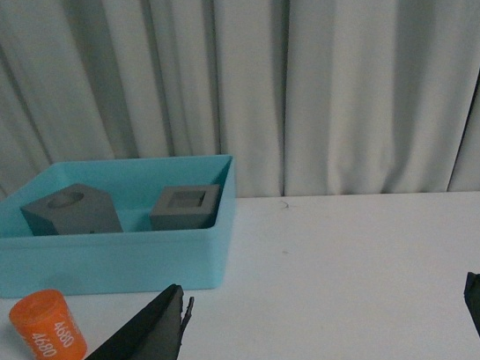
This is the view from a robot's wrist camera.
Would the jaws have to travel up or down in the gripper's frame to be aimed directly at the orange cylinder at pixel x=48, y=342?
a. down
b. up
a. down
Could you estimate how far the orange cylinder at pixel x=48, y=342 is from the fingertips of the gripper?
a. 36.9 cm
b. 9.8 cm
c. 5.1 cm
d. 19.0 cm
a. 36.9 cm
